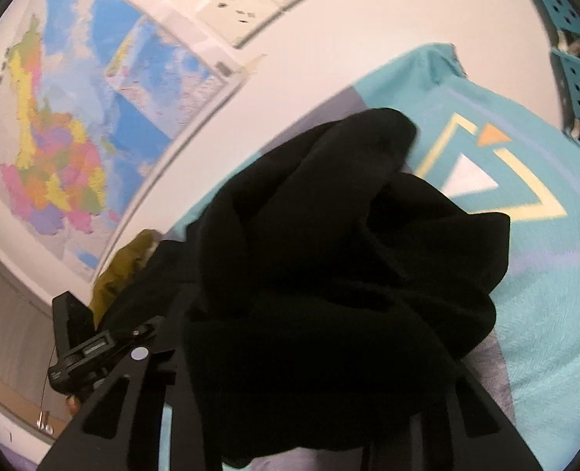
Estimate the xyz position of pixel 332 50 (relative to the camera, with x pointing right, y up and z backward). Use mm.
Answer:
(61, 262, -261)

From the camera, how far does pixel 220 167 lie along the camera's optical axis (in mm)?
400

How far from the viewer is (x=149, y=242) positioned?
479 millimetres

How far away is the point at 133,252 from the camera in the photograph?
409mm

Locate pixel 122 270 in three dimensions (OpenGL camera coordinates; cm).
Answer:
(-31.0, -6.6, -36.1)

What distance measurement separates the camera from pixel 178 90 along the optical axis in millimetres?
299

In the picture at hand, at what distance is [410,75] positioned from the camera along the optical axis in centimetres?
25.5

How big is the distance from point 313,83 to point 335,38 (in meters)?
0.079

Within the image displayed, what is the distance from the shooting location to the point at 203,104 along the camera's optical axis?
320 mm

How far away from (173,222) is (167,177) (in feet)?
0.390

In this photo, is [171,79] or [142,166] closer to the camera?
[171,79]

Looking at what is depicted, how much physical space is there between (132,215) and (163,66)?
0.354m

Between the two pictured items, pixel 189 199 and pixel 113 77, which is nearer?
pixel 113 77

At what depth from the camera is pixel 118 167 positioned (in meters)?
0.390

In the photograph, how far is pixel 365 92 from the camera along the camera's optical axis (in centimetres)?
28.7

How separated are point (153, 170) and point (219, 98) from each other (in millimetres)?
200

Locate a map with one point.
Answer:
(75, 135)

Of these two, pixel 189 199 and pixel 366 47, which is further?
pixel 189 199
